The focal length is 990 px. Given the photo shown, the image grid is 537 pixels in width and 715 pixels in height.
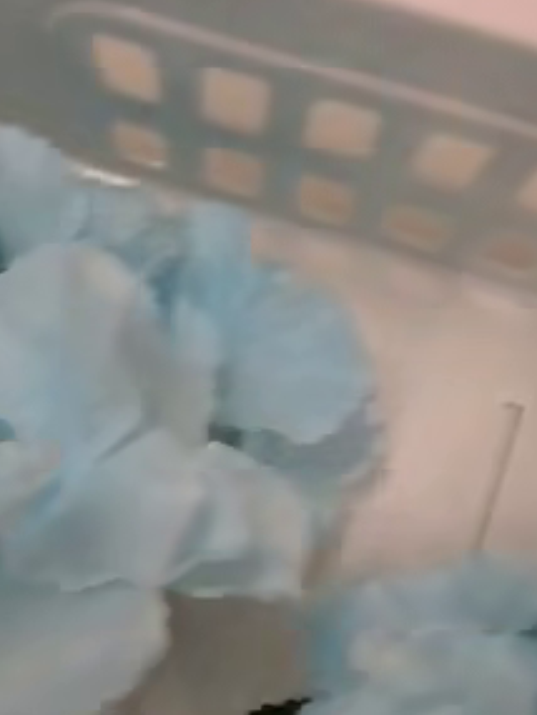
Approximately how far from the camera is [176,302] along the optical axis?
0.217 metres

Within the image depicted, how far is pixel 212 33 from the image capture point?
205mm

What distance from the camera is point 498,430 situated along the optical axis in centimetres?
28.0

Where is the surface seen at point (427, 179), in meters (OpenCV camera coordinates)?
(0.037, -0.041, 0.237)

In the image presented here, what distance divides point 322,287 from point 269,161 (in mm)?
45

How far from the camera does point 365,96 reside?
0.211 m

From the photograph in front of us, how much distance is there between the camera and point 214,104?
0.232 m

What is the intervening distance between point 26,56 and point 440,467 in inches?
5.96

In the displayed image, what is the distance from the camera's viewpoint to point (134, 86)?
23.5 centimetres

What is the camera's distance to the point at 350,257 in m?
0.284

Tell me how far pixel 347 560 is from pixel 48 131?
0.469ft

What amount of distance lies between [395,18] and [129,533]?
0.104 meters

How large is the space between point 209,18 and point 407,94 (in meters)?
0.042

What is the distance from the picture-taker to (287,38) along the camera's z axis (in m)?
0.199

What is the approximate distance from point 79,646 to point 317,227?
5.83 inches

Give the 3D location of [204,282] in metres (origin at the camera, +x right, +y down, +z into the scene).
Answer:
(-0.014, -0.016, 0.221)

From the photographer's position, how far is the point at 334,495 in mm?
268

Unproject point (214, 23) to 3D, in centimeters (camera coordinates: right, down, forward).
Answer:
(-1.1, -6.5, 20.2)
